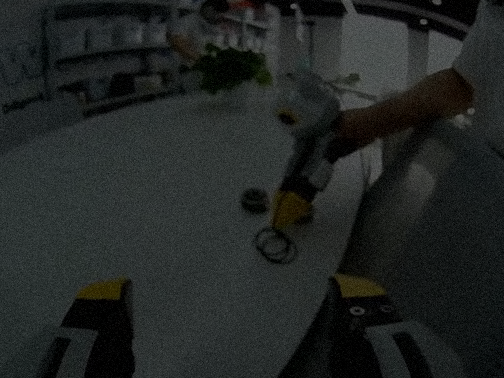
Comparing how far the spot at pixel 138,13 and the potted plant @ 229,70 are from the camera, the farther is the spot at pixel 138,13.
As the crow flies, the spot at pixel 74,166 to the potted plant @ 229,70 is 696mm.
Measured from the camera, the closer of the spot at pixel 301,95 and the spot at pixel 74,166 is the spot at pixel 301,95.
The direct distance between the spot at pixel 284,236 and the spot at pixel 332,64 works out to 5419mm.
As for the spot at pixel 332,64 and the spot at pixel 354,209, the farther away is the spot at pixel 332,64.
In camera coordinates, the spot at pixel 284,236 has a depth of 281mm.
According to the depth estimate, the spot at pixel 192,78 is 1355mm from the camera.
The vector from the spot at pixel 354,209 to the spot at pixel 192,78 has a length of 1404mm.
